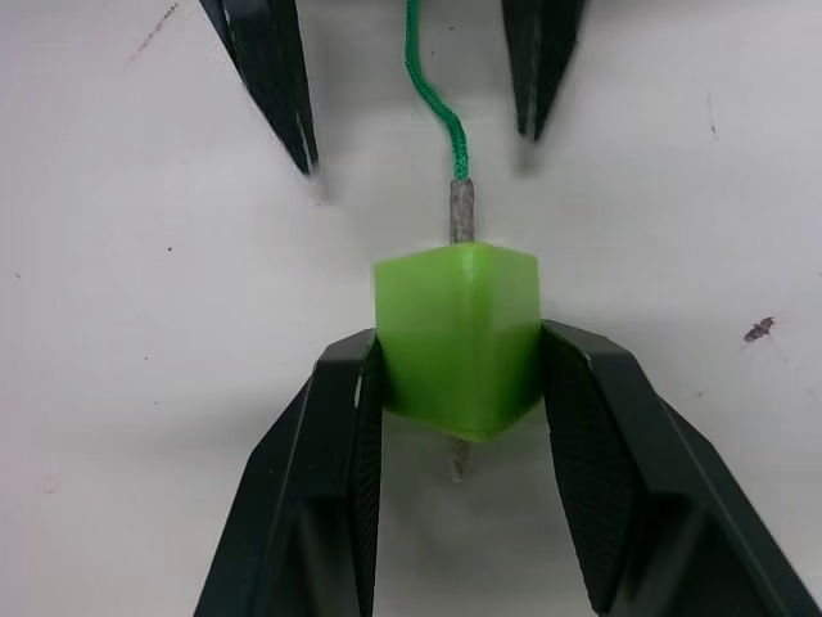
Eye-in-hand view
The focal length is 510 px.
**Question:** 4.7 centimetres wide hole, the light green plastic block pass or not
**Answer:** yes

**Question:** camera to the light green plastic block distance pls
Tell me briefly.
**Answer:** Approximately 7.9 centimetres.

